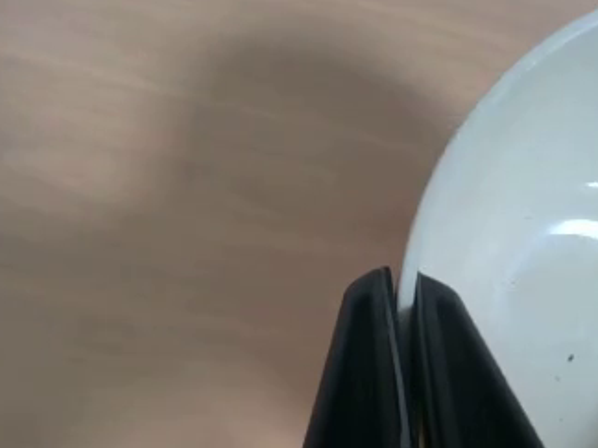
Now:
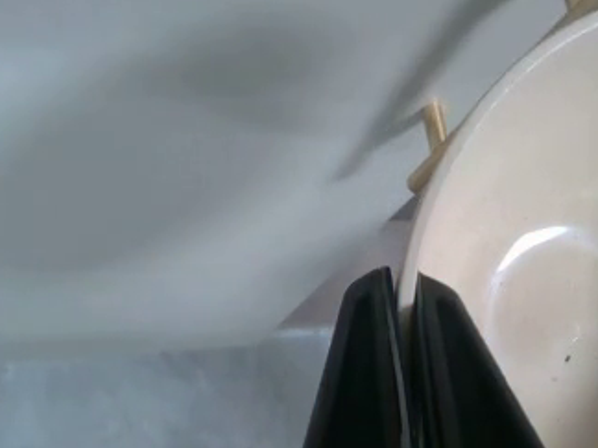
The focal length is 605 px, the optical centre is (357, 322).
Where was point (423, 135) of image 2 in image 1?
out of view
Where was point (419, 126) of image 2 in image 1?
out of view
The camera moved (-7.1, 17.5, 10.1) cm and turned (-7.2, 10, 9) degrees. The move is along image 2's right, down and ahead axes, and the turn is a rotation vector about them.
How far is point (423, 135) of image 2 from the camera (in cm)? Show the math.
Match in image 1: out of view, so can't triangulate
Depth by eye ≈ 31.2 cm
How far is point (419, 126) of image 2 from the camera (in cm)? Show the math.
Match in image 1: out of view, so can't triangulate
Depth by eye ≈ 29.9 cm
